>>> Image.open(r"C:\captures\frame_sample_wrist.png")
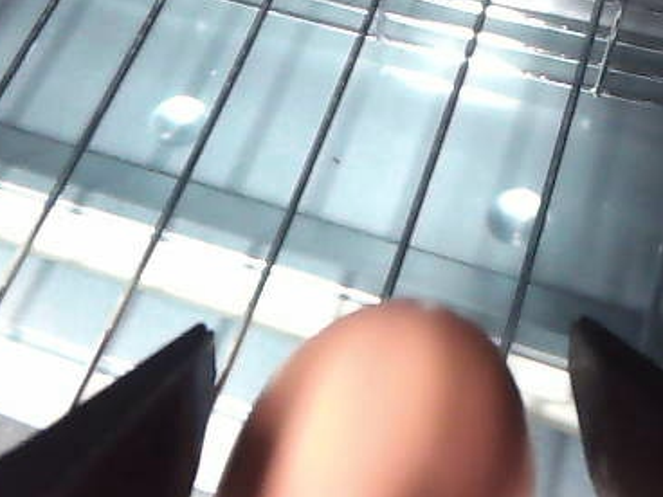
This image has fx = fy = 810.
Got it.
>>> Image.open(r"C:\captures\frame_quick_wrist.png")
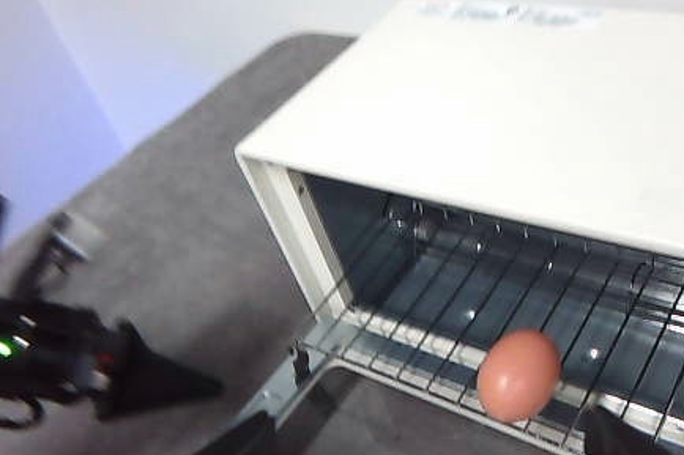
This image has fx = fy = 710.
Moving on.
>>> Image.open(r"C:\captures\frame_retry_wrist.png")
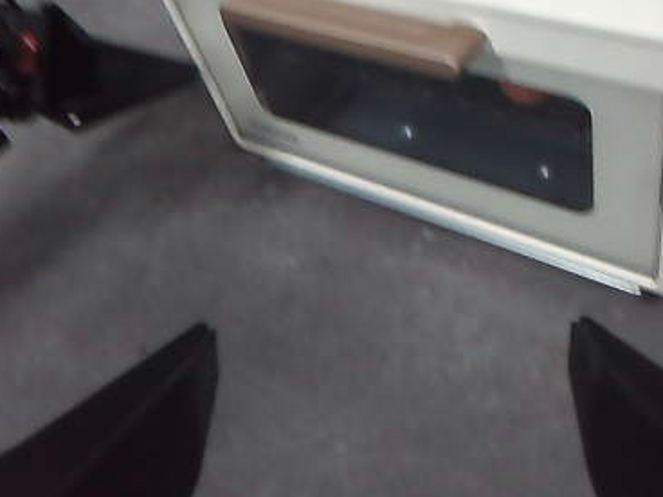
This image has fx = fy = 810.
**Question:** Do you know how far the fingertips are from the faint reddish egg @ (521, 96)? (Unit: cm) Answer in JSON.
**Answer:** {"value_cm": 27.4}

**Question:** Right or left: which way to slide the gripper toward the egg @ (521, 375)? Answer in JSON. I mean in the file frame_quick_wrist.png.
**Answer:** {"value": "right"}

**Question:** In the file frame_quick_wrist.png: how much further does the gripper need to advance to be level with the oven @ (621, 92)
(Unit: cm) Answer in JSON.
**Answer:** {"value_cm": 30.8}

